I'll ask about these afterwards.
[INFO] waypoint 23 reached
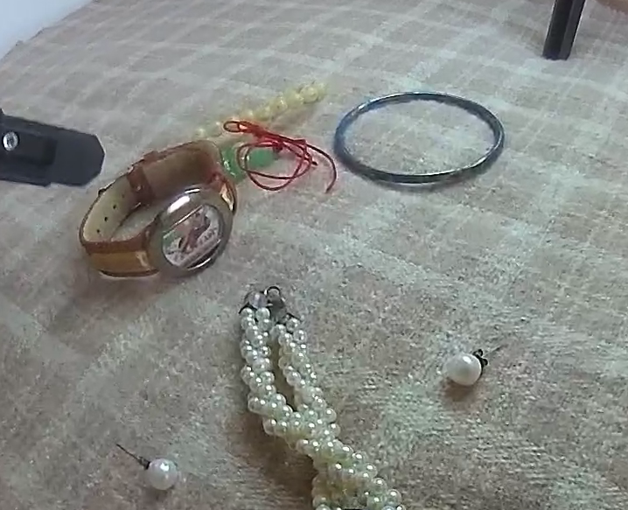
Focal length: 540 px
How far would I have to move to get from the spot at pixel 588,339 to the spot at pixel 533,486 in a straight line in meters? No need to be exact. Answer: 0.05 metres.
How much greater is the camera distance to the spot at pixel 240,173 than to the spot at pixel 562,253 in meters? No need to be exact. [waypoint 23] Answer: 0.06 metres.
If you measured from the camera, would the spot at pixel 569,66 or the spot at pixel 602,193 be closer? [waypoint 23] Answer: The spot at pixel 602,193.
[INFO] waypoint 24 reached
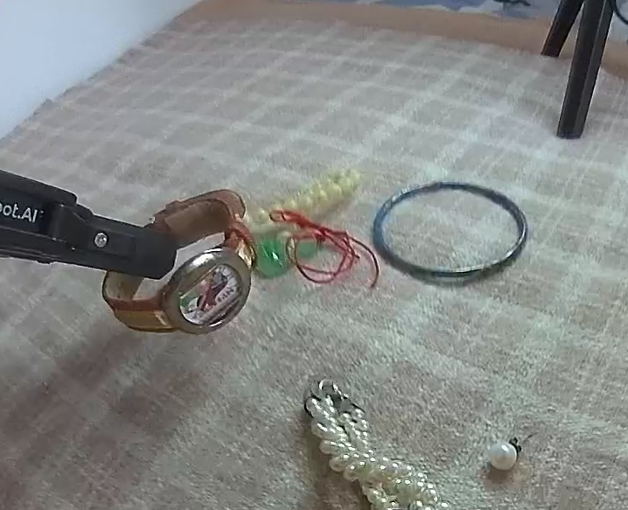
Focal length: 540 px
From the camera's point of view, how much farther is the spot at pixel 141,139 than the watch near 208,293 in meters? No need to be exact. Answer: 0.19 metres.
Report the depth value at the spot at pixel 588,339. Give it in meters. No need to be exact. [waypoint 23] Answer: 0.14 metres.
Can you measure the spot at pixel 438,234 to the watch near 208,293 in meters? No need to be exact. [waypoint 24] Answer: 0.11 metres.
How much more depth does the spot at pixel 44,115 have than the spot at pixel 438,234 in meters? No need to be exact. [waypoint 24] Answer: 0.24 metres.
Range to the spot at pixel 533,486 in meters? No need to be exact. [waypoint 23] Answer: 0.11 metres.
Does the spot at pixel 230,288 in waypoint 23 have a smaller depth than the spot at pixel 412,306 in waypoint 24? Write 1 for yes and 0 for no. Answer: 1
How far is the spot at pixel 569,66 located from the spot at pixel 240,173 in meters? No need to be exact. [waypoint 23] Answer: 0.18 metres.
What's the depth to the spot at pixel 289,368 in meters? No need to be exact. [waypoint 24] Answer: 0.20 metres.
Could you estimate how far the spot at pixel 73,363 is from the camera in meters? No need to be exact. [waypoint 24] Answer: 0.22 metres.
